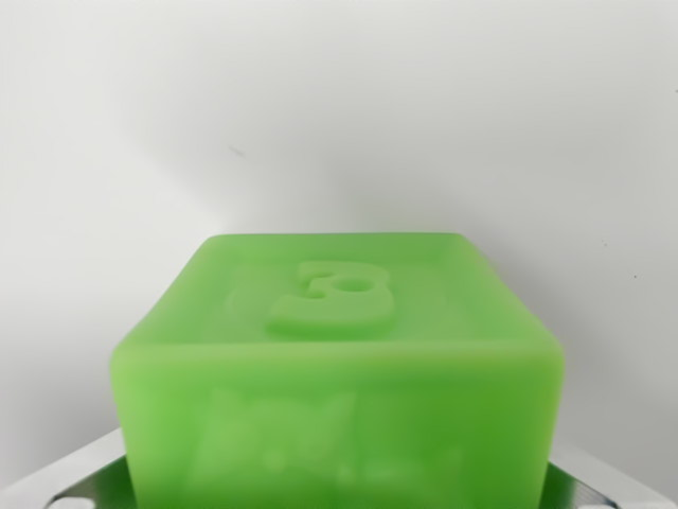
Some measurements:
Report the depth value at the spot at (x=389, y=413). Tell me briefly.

68 mm from the camera.

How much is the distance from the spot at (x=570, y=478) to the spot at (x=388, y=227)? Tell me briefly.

About 56 mm.

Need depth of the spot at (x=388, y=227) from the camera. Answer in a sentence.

It's 112 mm away.

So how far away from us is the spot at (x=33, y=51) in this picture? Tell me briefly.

102 mm or so.

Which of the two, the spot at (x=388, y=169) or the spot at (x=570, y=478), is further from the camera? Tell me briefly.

The spot at (x=388, y=169).

